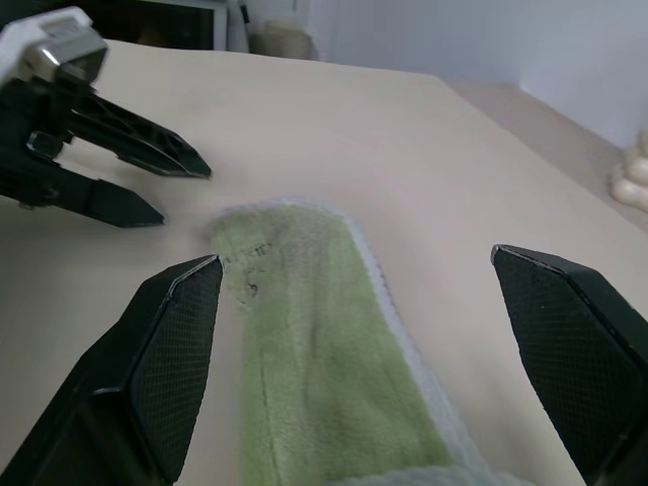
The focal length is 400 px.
Say whether the towel @ column 324, row 376 is located less than 3in from the camera that shot this.
No.
What depth does the camera see pixel column 611, row 317 at?
2.5in.
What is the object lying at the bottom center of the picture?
A towel
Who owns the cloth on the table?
The photo can't show that.
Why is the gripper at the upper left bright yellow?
It isn't yellow; it's mostly black.
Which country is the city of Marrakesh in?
Marrakesh is in Morocco.
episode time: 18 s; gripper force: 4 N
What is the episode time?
18 s
